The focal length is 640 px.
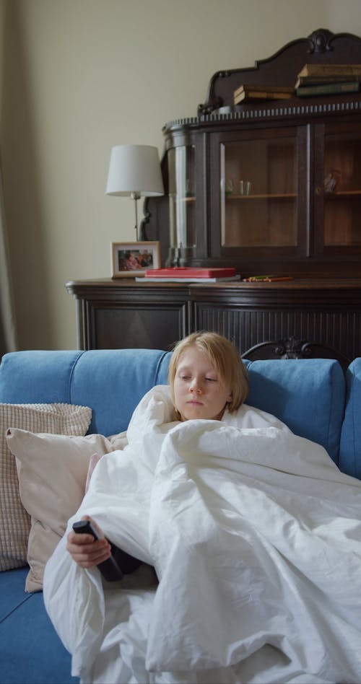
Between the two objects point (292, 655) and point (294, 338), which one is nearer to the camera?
point (292, 655)

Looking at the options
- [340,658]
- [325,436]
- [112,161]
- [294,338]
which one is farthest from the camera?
[112,161]

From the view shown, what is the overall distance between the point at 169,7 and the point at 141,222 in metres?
1.05

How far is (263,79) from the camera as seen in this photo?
301cm

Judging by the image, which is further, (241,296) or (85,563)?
(241,296)

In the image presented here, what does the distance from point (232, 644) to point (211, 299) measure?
5.64 feet

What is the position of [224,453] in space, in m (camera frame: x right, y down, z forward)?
(0.09, 0.23, 1.31)

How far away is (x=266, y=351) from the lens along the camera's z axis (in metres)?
2.59

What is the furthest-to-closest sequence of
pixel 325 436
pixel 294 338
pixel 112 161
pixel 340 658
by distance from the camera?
pixel 112 161 > pixel 294 338 > pixel 325 436 > pixel 340 658

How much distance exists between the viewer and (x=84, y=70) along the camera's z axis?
10.8ft

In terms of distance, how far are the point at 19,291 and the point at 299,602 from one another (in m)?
2.83

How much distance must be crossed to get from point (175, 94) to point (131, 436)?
2.24m

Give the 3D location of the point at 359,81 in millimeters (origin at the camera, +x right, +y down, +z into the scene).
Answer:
(757, -1101, 2686)

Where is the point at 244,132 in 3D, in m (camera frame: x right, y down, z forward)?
(0.28, -0.92, 2.79)

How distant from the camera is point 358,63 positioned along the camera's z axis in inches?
114

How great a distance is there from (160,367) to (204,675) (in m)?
0.79

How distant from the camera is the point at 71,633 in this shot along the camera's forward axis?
106 centimetres

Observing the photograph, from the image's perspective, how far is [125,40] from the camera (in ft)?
10.5

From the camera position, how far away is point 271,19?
2990 millimetres

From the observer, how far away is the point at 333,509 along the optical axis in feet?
4.14

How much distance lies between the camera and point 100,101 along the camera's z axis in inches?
129

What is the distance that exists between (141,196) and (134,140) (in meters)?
0.32

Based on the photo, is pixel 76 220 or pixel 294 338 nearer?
pixel 294 338
